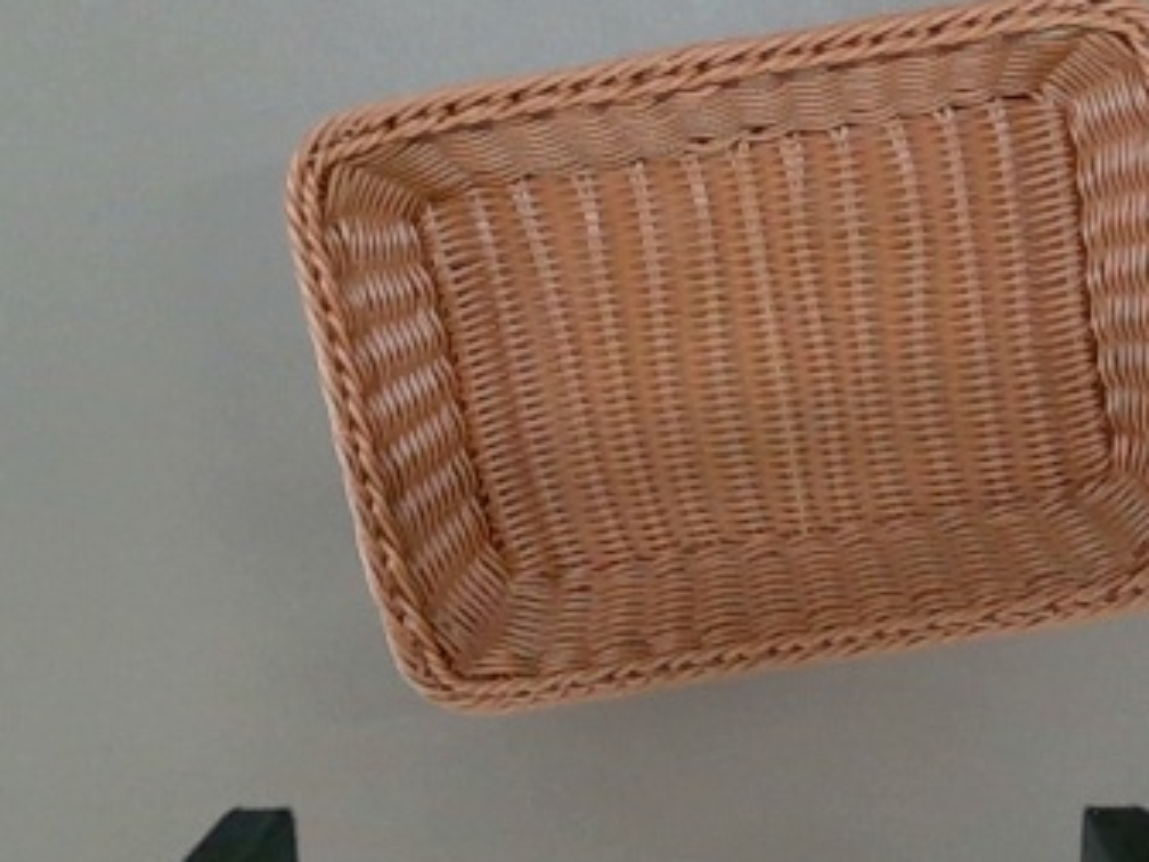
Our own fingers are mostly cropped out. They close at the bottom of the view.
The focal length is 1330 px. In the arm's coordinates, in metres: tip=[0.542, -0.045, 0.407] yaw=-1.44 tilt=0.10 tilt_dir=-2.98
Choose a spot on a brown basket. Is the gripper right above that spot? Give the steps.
Brown basket: pixel (791, 347)
Going straight down, the gripper lands at: (748, 305)
Offset right in the picture ≈ 0.018 m
Offset up in the picture ≈ -0.018 m
Picture right, in the arm's axes = (cos(yaw), sin(yaw)) = (cos(-1.44), sin(-1.44)) = (0.130, -0.991)
Picture up, in the arm's axes = (-sin(yaw), cos(yaw)) = (0.991, 0.130)
Move = offset right · picture right + offset up · picture up = 0.018 · (0.130, -0.991) + (-0.018) · (0.991, 0.130) = (-0.015, -0.020) m
Goal = tip + move = (0.542, -0.045) + (-0.015, -0.020) = (0.527, -0.065) m
Length of the move = √((-0.015)² + (-0.020)²) = 0.025 m
Lined up (within 0.02 m)? 0.025 ≥ 0.02, so no
